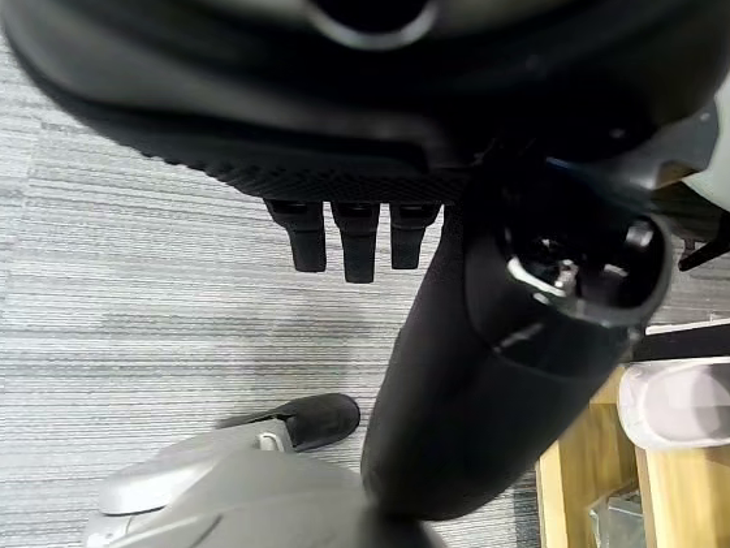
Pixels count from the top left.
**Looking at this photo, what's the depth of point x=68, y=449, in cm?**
Close to 50.9 cm.

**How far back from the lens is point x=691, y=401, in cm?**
Looks like 34.0 cm.

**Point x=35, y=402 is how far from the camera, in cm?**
About 51.2 cm.

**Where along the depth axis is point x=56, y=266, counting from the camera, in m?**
Approximately 0.537 m.

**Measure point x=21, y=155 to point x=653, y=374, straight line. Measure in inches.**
About 30.8 in, straight-line.

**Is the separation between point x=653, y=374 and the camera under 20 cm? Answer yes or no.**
No

